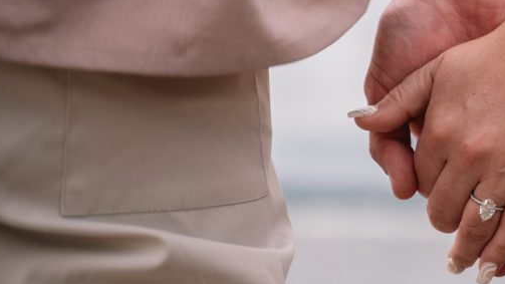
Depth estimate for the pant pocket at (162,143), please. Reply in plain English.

The pant pocket at (162,143) sits 88.0 cm from the camera.

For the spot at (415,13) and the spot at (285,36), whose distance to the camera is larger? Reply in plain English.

In this photo, of the spot at (415,13) and the spot at (285,36), the more distant one is the spot at (415,13).

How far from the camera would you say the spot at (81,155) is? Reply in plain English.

The camera is separated from the spot at (81,155) by 85.3 cm.

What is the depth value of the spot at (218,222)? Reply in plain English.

In camera coordinates, the spot at (218,222) has a depth of 89.2 cm.

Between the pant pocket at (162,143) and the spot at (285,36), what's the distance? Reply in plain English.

The spot at (285,36) lies at a distance from the pant pocket at (162,143) of about 9.6 cm.

